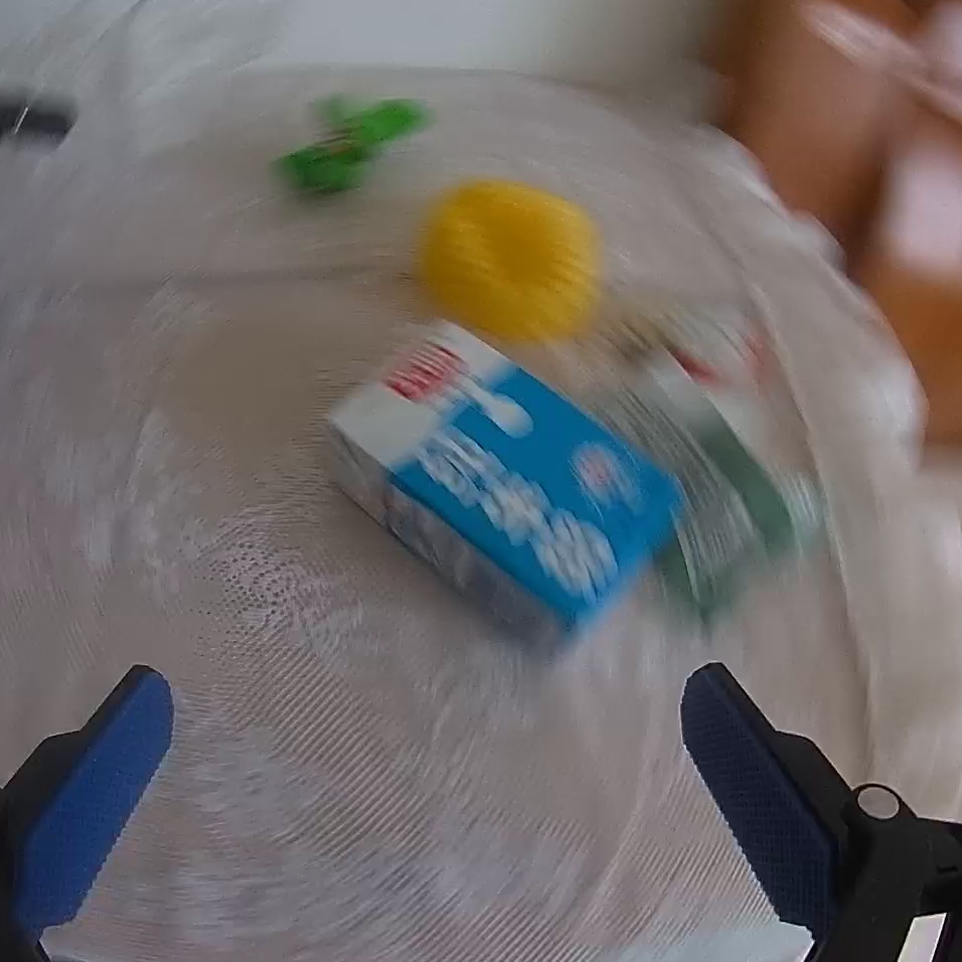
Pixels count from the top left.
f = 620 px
- Which way, left or right in the image, would the green wrapper be shoved if the green-and-white packet at [740, 480] were pushed straight into it?
- left
- If this photo were rotated 90 degrees clockwise, would the green wrapper end up above or below the green-and-white packet at [740, 480]?
- above
- Does reaching the green wrapper with the camera take a longer move than reaching the green-and-white packet at [740, 480]?
- yes
